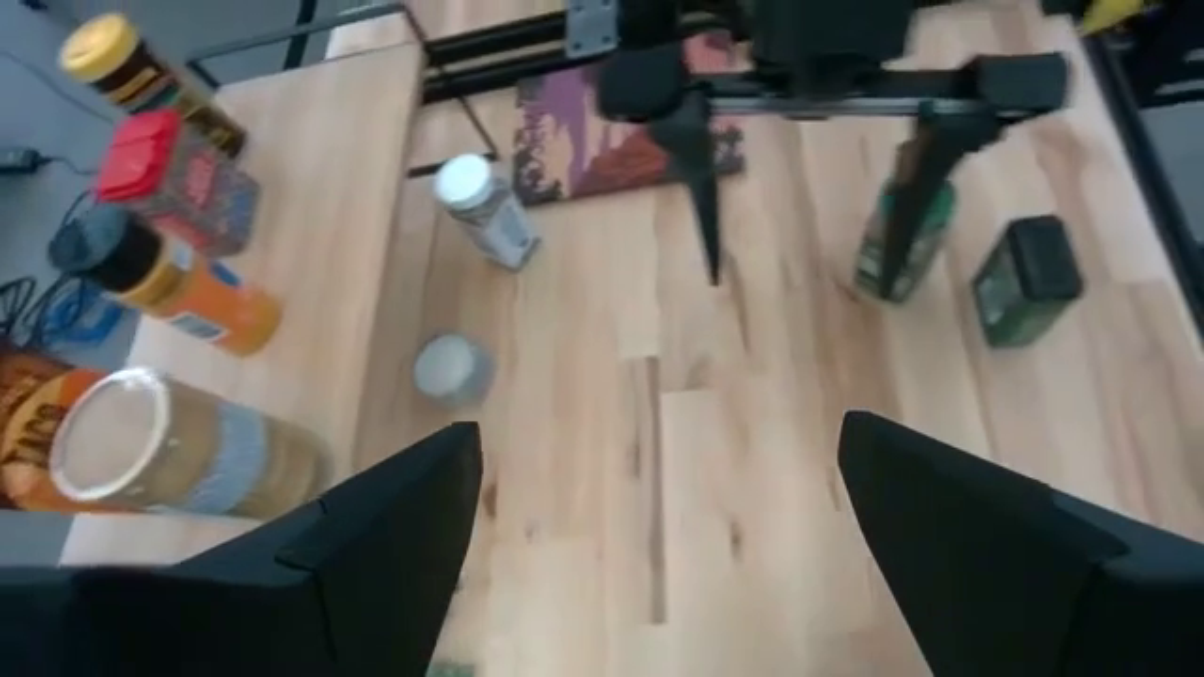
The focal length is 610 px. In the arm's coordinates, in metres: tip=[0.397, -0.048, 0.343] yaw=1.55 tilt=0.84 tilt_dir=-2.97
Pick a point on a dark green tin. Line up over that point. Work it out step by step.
Dark green tin: pixel (1026, 283)
Going straight down, the gripper lands at: (730, 597)
Offset right in the image ≈ 0.195 m
Offset up in the image ≈ 0.166 m
Image right, in the arm's axes = (cos(yaw), sin(yaw)) = (cos(1.55), sin(1.55)) = (0.021, 1.000)
Image up, in the arm's axes = (-sin(yaw), cos(yaw)) = (-1.000, 0.021)
Move = offset right × image right + offset up × image up = 0.195 × (0.021, 1.000) + 0.166 × (-1.000, 0.021) = (-0.162, 0.198) m
New position = tip + move = (0.397, -0.048) + (-0.162, 0.198) = (0.235, 0.150) m
Distance to move = √((-0.162)² + 0.198²) = 0.256 m
Lined up before moving (within 0.02 m)? 0.256 ≥ 0.02, so no
